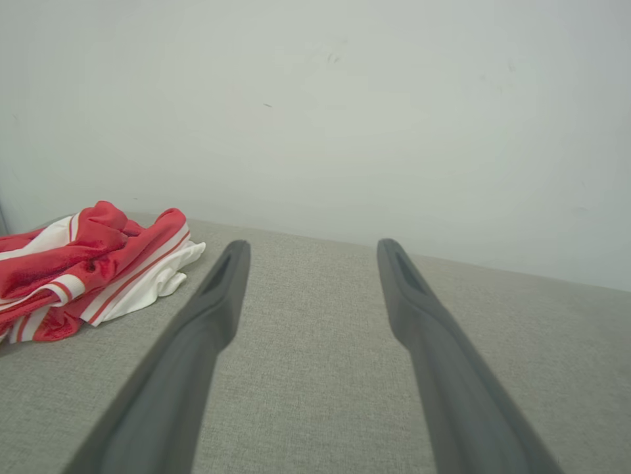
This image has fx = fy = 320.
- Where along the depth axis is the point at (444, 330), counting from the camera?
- Approximately 0.070 m.
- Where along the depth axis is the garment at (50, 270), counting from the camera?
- Approximately 0.265 m.
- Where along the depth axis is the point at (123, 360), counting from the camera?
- Approximately 0.260 m.
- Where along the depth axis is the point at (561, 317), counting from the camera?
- Approximately 0.381 m.
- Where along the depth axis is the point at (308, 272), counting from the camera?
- Approximately 0.400 m.
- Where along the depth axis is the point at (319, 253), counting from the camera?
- Approximately 0.447 m.
